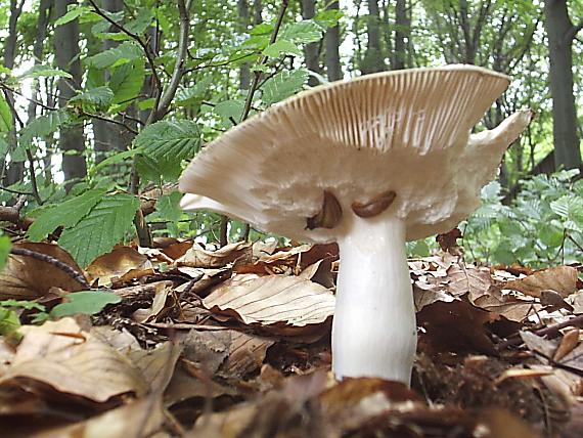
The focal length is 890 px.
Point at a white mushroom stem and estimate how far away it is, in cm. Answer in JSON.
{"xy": [373, 302], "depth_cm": 32.6}
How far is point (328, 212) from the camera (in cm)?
34.0
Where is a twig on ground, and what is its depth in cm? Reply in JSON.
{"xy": [52, 262], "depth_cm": 37.0}
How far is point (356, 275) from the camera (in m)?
0.333
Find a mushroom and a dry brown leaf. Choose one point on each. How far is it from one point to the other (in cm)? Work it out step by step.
Mushroom: pixel (363, 188), depth ≈ 32.9 cm
Dry brown leaf: pixel (272, 301), depth ≈ 39.2 cm
Difference across the image ≈ 5.9 cm
Depth difference = 39.2 - 32.9 = 6.3 cm
Straight-line distance = sqrt(difference across the image^2 + depth difference^2) = sqrt(5.9^2 + 6.3^2) = 8.6 cm
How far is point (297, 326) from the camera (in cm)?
37.4
